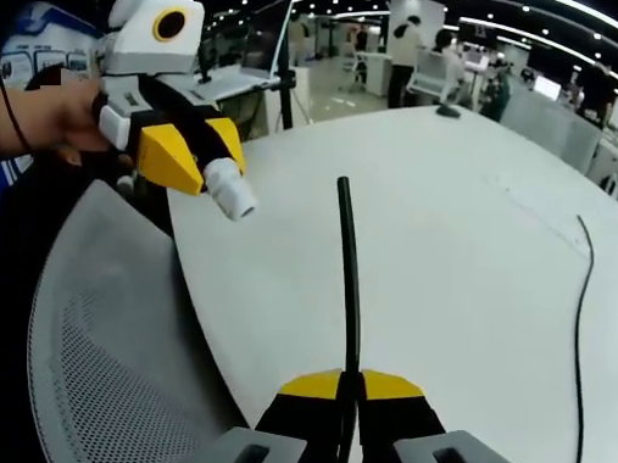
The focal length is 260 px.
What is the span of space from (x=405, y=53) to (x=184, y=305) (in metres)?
3.466

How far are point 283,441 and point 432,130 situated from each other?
80.6 centimetres

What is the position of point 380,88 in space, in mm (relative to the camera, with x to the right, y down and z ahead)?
(1064, -2292, 3522)

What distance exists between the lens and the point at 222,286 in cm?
30.3

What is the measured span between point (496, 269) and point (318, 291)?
0.818ft

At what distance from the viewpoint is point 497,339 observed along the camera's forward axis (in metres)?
0.214

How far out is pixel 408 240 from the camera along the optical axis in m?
0.340

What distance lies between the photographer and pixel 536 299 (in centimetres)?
24.0

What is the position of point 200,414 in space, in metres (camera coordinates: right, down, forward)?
(-0.113, 0.174, 0.188)

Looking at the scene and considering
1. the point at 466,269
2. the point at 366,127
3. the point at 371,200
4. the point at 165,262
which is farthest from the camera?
the point at 366,127

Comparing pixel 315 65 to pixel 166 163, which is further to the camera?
pixel 315 65

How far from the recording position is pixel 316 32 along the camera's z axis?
4.398 meters

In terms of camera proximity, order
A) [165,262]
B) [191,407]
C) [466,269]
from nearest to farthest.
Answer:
1. [191,407]
2. [466,269]
3. [165,262]

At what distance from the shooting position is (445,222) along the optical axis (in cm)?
36.5

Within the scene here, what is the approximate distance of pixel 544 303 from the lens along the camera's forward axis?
23.2 cm

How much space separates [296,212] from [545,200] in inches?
22.09

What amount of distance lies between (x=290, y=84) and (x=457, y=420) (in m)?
0.839

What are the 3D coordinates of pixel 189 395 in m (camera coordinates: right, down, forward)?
(-0.127, 0.161, 0.202)

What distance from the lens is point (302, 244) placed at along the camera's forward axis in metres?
0.347

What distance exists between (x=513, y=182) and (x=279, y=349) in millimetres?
605

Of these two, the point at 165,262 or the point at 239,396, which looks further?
the point at 165,262

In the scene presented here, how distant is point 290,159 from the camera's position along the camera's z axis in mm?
539
